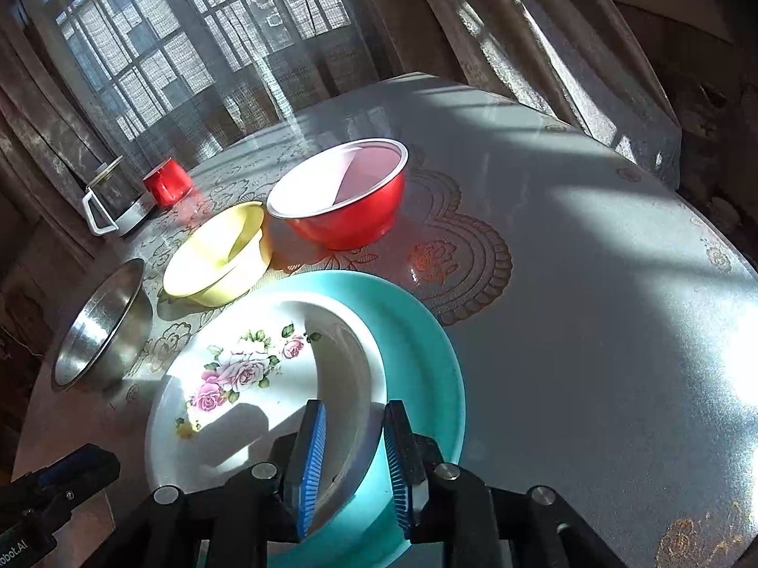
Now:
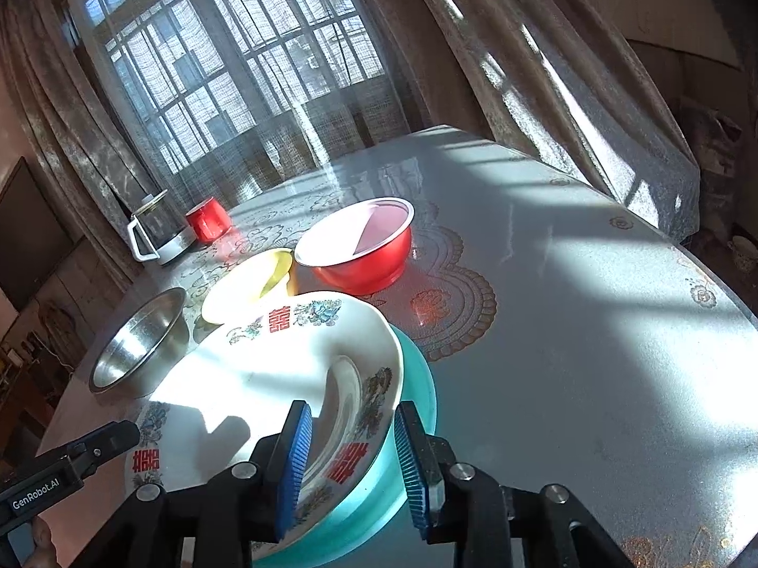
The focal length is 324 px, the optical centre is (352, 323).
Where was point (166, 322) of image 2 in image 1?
[126, 300]
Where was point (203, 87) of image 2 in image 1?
[157, 49]
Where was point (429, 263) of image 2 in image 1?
[424, 212]
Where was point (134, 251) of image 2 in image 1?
[91, 225]
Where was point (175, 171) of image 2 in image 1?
[131, 138]
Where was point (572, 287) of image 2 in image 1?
[590, 240]
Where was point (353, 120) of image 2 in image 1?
[317, 70]
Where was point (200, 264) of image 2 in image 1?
[160, 230]
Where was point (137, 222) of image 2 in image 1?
[92, 194]
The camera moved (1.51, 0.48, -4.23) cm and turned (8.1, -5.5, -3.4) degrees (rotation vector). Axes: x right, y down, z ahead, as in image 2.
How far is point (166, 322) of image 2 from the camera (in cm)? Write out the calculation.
In image 1: (126, 300)
Lens distortion: too large to triangulate
Depth by eye: about 39.0 cm
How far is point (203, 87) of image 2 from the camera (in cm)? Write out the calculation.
In image 1: (157, 49)
Lens distortion: too large to triangulate
Depth by eye: about 91.7 cm
